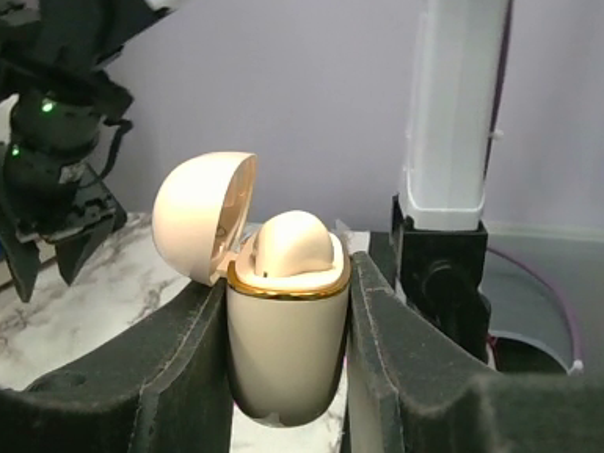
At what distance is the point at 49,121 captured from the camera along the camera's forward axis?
16.05 inches

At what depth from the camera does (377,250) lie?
72.0 centimetres

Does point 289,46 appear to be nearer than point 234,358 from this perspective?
No

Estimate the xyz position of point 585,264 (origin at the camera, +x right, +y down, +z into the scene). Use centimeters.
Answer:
(32.2, 4.3, 68.9)

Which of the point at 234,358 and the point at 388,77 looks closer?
the point at 234,358

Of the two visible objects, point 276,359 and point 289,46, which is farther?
point 289,46

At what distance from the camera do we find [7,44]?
15.20 inches

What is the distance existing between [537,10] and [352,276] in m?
0.639

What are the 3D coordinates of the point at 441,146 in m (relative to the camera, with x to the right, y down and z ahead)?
(0.095, -0.055, 0.415)

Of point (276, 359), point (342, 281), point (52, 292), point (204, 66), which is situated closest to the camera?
point (276, 359)

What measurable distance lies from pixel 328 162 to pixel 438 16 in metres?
0.414

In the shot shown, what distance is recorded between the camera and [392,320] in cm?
10.0

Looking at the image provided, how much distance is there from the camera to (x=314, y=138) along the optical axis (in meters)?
0.770

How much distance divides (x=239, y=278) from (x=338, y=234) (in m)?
0.650

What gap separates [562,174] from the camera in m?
0.738

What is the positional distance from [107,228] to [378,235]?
1.153 feet

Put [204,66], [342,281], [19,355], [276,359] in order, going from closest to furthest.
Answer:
[276,359], [342,281], [19,355], [204,66]

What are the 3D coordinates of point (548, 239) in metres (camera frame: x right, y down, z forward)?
(0.301, 0.015, 0.742)

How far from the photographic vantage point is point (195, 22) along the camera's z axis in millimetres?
730

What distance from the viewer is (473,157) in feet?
1.374

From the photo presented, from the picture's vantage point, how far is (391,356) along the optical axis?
8.4 cm

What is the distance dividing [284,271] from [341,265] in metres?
0.012

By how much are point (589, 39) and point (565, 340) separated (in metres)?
0.338
